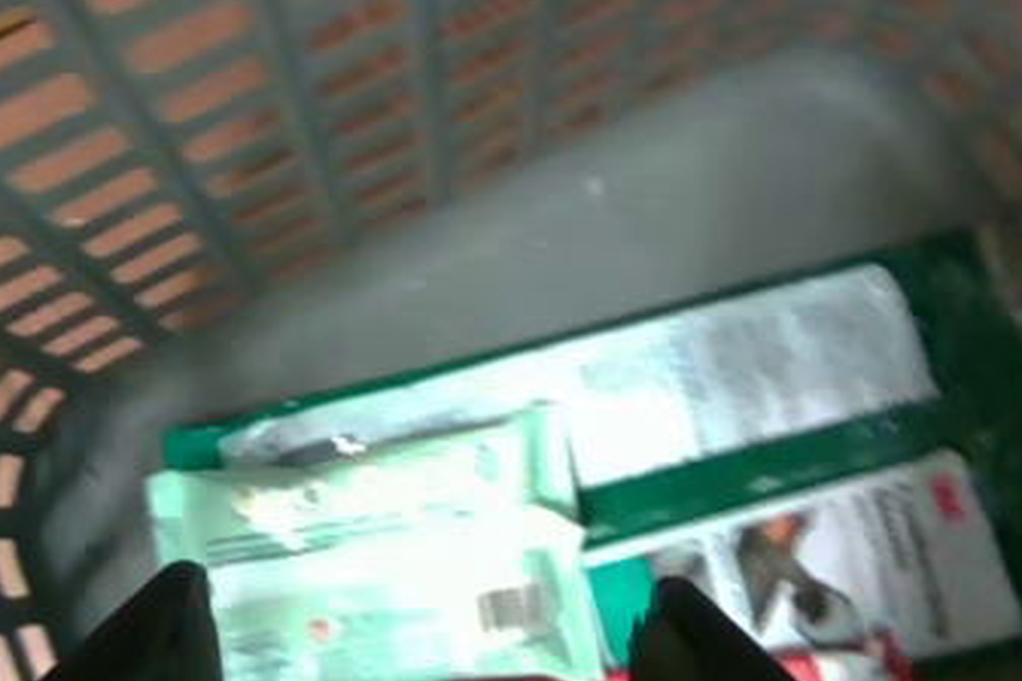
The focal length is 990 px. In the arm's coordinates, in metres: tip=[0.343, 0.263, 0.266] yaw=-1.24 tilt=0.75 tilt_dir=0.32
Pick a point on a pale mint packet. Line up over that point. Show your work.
Pale mint packet: pixel (387, 554)
Spot straight below the gripper: (417, 596)
Error right in the image ≈ -0.009 m
Error up in the image ≈ 0.011 m
Image right, in the arm's axes = (cos(yaw), sin(yaw)) = (cos(-1.24), sin(-1.24)) = (0.325, -0.946)
Image up, in the arm's axes = (-sin(yaw), cos(yaw)) = (0.946, 0.325)
Move = error right · image right + error up · image up = -0.009 · (0.325, -0.946) + 0.011 · (0.946, 0.325) = (0.007, 0.012) m
Goal = tip + move = (0.343, 0.263) + (0.007, 0.012) = (0.350, 0.275) m
Distance to move = √(0.007² + 0.012²) = 0.014 m
Lined up before moving (within 0.02 m)? 0.014 < 0.02, so yes
